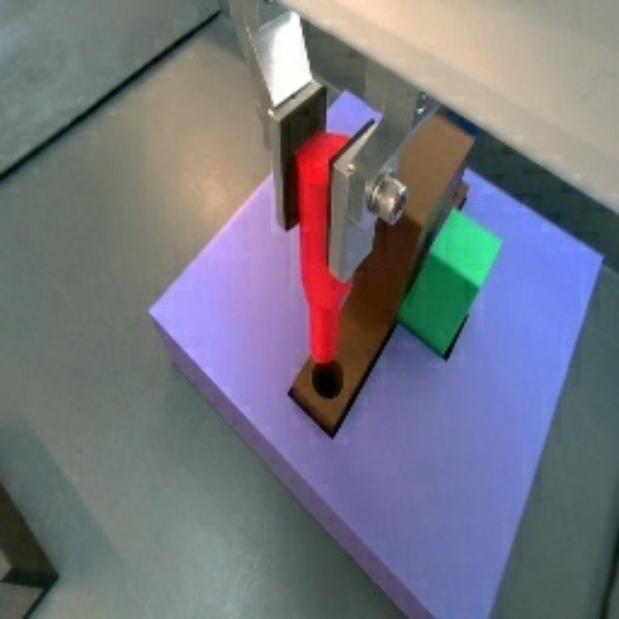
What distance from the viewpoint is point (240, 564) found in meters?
0.236

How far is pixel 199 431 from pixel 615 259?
0.370 meters

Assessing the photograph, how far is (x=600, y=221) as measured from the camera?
32.5 centimetres

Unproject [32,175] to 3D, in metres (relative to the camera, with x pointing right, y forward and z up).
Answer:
(-0.262, 0.362, 0.097)

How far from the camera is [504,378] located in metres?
0.233

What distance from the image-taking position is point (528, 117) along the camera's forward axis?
62mm

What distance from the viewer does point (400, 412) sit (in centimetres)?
22.2

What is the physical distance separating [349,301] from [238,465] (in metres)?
0.114

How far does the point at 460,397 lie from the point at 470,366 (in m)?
0.019

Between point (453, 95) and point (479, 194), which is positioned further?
point (479, 194)

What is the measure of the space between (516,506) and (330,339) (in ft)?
0.400

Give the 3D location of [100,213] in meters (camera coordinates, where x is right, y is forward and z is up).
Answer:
(-0.186, 0.345, 0.066)

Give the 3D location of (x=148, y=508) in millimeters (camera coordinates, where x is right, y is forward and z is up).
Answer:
(-101, 247, -99)

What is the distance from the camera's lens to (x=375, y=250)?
0.204 meters

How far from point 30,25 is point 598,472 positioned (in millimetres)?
571

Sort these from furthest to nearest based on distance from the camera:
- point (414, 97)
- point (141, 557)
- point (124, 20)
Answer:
1. point (124, 20)
2. point (141, 557)
3. point (414, 97)

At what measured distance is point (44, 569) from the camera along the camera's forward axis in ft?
0.723

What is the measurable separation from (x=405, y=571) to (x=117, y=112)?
41.8 cm

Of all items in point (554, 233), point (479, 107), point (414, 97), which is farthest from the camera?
point (554, 233)

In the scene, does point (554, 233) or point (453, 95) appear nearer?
point (453, 95)

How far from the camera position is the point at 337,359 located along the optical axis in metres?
0.225

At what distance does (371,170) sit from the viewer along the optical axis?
113 mm
